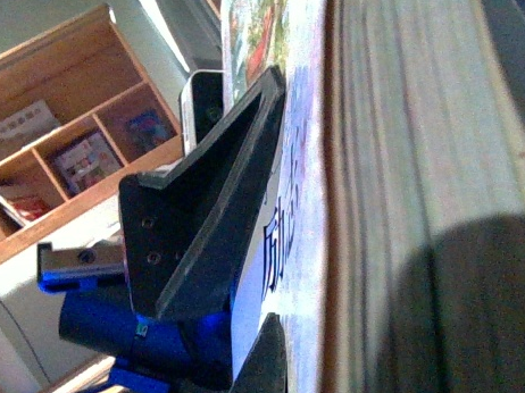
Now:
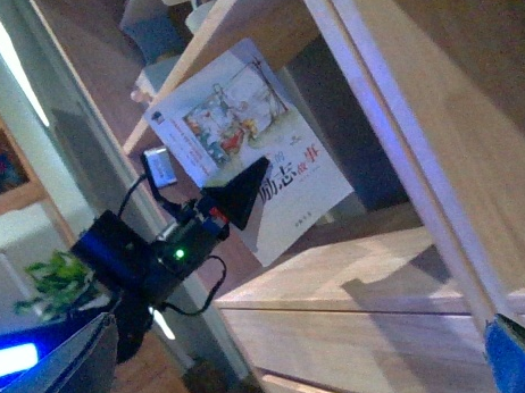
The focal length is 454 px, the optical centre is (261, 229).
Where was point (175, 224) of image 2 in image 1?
moved
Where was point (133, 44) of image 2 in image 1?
out of view
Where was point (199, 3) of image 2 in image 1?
out of view
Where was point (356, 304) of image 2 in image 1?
out of view
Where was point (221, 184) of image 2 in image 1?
moved
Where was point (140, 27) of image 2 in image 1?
out of view
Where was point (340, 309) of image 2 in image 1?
out of view
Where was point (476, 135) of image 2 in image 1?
out of view
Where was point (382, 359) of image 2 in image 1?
out of view
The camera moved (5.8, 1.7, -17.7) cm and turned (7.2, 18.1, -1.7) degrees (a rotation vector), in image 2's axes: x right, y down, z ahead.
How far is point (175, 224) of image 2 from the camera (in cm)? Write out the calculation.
Same point in image 1: it moved, so can't triangulate
Estimated depth ≈ 45.5 cm
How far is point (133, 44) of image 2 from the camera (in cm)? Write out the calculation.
Same point in image 1: out of view, so can't triangulate
Estimated depth ≈ 90.3 cm
